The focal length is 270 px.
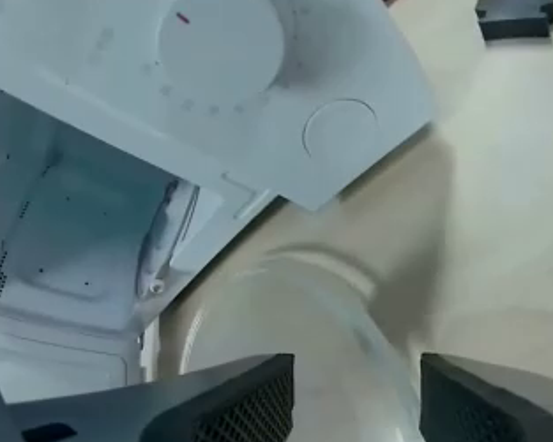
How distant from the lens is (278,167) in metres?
0.136

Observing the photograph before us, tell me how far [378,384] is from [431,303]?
5.0cm

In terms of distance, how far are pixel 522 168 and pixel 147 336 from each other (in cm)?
45.2

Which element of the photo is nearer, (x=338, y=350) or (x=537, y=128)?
(x=537, y=128)

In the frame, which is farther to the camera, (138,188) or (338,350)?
(138,188)

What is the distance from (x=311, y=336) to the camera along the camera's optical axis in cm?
15.6

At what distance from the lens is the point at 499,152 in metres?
0.100

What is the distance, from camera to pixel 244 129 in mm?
118

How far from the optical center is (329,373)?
137 millimetres

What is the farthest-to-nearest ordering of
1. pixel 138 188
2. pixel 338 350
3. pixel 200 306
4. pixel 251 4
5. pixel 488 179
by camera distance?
pixel 138 188
pixel 200 306
pixel 338 350
pixel 488 179
pixel 251 4

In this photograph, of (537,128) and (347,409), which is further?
(347,409)

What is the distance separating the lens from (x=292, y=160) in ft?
0.435

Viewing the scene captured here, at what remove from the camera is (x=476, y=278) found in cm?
9.4

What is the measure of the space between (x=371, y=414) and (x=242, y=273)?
15.4 centimetres

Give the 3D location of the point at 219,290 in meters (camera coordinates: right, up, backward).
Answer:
(-0.055, -0.066, -0.258)

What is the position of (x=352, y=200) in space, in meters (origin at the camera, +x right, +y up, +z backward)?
(0.048, 0.013, -0.166)

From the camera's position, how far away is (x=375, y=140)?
126 mm

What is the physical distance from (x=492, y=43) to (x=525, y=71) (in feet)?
0.125

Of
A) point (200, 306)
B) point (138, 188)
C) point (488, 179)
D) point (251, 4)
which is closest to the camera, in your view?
point (251, 4)

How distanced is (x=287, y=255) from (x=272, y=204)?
55 mm

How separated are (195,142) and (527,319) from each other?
161mm

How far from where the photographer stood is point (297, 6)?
7.6 cm

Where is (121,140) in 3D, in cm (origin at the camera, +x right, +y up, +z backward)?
(-9.0, 4.5, -14.8)
